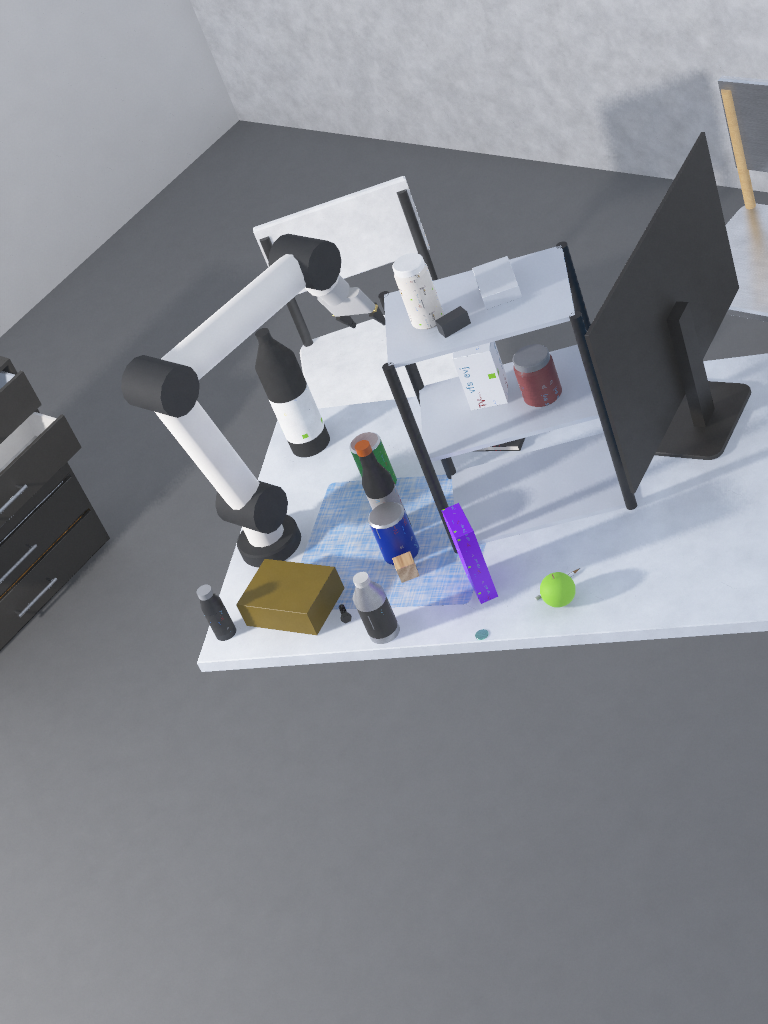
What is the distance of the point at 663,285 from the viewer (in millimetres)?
3406

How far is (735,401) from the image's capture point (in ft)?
11.871

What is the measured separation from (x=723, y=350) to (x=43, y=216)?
2.595 metres

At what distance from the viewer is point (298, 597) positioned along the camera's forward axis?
3.510 metres

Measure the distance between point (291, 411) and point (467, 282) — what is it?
61.6cm

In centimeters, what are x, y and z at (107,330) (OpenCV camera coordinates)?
(-94.9, -62.3, 626.6)

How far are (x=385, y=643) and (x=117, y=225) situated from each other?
3.693m

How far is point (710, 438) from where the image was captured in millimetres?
3561

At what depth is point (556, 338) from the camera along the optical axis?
17.916ft

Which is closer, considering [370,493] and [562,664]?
[370,493]

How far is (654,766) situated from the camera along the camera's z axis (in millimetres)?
4176

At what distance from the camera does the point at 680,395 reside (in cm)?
353.1

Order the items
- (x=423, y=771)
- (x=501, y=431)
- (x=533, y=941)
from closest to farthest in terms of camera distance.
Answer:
(x=501, y=431), (x=533, y=941), (x=423, y=771)

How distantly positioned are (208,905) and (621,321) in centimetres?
182.5

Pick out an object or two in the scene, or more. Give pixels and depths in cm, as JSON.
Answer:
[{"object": "block", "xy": [453, 321], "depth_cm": 326.3}]

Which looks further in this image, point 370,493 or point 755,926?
point 755,926

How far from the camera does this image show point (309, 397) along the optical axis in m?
3.855

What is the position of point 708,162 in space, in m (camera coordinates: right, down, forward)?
(0.628, -0.677, 3.534)
